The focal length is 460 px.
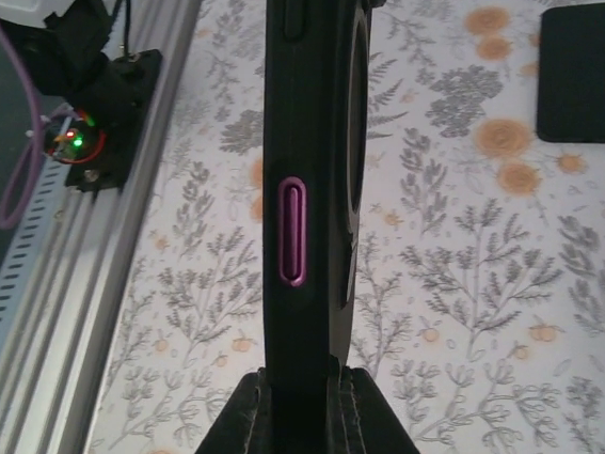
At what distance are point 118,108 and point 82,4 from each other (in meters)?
0.104

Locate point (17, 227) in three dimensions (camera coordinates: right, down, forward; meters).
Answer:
(-0.297, 0.000, 0.471)

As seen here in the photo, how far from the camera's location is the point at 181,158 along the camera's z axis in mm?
462

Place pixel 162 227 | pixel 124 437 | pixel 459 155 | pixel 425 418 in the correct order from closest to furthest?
pixel 425 418 → pixel 124 437 → pixel 459 155 → pixel 162 227

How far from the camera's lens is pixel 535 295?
299 millimetres

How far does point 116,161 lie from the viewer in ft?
1.529

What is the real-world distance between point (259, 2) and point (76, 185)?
312 mm

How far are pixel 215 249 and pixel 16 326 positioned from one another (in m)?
0.194

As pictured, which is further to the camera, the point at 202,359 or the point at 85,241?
the point at 85,241

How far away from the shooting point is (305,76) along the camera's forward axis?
7.5 centimetres

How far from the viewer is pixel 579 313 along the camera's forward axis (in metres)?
0.286

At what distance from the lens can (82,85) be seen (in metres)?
0.447

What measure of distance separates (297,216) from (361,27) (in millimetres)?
40

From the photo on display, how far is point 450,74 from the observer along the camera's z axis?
0.419 metres

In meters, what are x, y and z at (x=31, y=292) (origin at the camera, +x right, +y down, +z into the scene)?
(-0.251, 0.060, 0.418)

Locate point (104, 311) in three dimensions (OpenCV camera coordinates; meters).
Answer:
(-0.172, 0.073, 0.392)

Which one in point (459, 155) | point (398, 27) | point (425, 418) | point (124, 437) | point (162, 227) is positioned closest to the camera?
point (425, 418)

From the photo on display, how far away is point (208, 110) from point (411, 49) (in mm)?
215

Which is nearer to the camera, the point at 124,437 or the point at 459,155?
the point at 124,437

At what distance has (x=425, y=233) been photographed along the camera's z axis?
0.344 m

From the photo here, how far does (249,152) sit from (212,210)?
2.73 inches

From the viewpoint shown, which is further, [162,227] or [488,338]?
[162,227]

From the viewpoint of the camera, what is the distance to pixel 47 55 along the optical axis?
408 mm
